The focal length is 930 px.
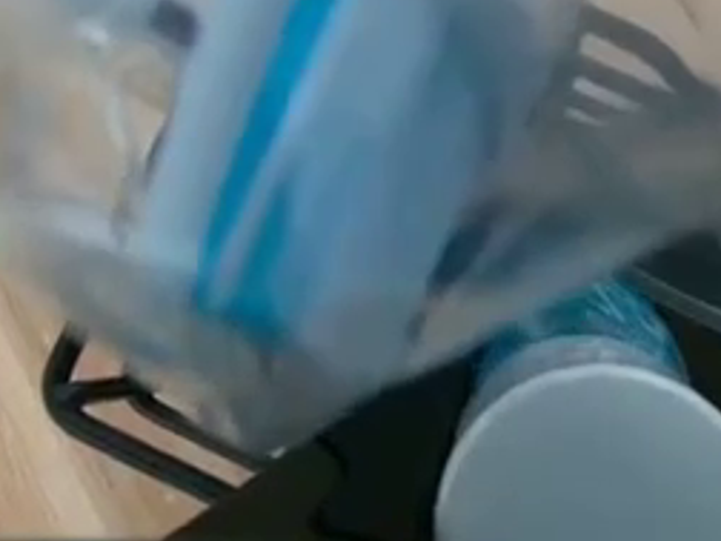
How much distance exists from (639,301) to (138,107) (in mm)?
148

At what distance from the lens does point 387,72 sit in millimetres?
99

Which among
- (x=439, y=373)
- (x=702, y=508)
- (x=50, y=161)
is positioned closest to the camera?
(x=702, y=508)

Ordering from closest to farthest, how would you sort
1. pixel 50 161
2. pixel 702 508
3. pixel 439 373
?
pixel 702 508 < pixel 439 373 < pixel 50 161

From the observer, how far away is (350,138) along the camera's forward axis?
9.9cm

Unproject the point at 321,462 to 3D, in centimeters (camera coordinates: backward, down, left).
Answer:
(-7.3, 1.4, 0.3)

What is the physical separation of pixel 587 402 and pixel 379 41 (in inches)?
1.95

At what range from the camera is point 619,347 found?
0.075 meters

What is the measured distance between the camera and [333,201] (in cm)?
10.0

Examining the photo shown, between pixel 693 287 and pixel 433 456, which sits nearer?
pixel 433 456

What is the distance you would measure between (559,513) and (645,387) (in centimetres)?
1.1

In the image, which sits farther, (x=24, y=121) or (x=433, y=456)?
(x=24, y=121)

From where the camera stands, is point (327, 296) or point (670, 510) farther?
point (327, 296)

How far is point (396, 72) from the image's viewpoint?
0.099 m

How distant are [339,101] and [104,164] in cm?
13.3

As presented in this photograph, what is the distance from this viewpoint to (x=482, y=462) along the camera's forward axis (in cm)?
6.7

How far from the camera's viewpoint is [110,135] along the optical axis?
0.219 m

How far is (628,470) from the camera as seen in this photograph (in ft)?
0.216

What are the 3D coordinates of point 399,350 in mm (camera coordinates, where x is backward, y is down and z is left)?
(-98, 8, -4)

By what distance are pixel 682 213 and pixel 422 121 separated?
34 mm

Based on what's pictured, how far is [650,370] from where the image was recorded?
66 millimetres

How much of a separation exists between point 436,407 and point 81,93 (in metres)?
0.166

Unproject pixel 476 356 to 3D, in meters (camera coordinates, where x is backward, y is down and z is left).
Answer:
(-0.092, 0.008, -0.012)
